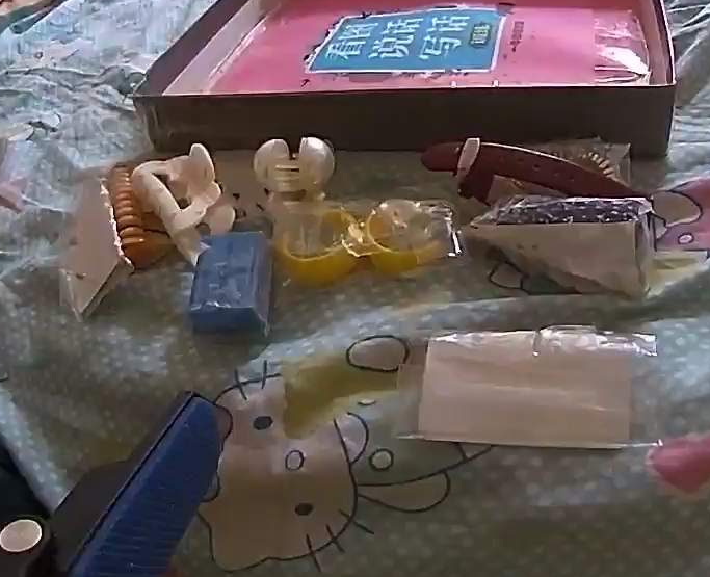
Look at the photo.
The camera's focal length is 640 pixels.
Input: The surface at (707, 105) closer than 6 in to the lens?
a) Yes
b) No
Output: b
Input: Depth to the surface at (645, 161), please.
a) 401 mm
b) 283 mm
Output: b
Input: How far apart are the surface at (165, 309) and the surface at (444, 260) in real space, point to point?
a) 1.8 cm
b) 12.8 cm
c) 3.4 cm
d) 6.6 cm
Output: b
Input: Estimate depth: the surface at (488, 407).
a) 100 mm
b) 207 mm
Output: b
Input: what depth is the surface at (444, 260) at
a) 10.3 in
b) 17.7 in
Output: a
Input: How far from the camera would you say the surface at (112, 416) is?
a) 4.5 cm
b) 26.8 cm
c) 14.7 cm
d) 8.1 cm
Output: b
